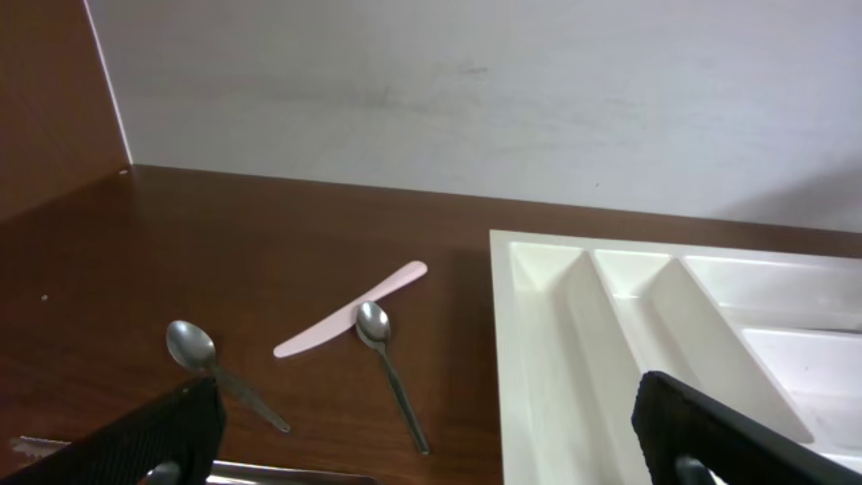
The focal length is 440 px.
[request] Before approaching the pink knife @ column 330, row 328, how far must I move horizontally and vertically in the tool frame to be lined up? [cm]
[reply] left by 8.5 / down by 15.1
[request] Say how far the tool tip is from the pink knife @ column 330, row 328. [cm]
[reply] 28.4
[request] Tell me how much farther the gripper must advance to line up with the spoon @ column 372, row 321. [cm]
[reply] 21.6
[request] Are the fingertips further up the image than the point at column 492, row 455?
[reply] yes
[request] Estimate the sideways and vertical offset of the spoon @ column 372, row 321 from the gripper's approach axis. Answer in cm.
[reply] left by 4.8 / down by 13.7
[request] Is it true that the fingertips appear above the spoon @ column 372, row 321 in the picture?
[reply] no
